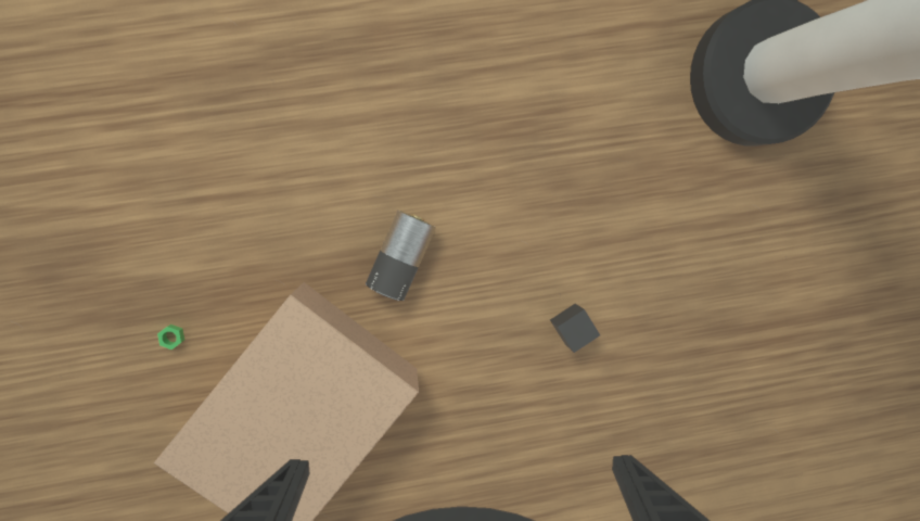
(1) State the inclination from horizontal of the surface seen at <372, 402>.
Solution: 0°
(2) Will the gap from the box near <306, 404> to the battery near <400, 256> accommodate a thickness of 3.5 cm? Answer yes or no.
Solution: no
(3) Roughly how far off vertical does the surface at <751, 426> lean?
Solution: 90°
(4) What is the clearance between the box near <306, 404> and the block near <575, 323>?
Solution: 9.3 cm
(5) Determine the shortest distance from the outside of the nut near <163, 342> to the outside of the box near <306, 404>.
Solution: 3.4 cm
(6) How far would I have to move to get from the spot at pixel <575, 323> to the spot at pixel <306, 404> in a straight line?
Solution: 16.9 cm
